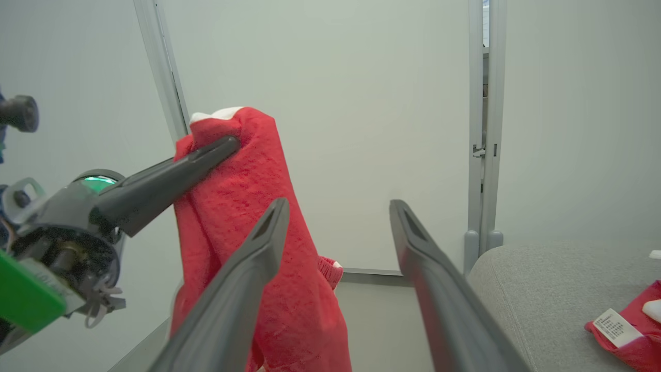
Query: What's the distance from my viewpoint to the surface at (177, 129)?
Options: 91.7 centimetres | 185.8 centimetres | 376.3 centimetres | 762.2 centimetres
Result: 91.7 centimetres
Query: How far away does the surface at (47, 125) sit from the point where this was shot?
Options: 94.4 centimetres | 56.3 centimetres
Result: 56.3 centimetres
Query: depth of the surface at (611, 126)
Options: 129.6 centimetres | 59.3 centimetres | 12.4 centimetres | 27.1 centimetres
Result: 59.3 centimetres
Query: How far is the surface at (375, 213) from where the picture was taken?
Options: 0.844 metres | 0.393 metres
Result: 0.844 metres
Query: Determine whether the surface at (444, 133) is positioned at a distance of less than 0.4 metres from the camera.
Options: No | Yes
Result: No
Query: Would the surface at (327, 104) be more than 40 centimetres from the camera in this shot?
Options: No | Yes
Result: Yes
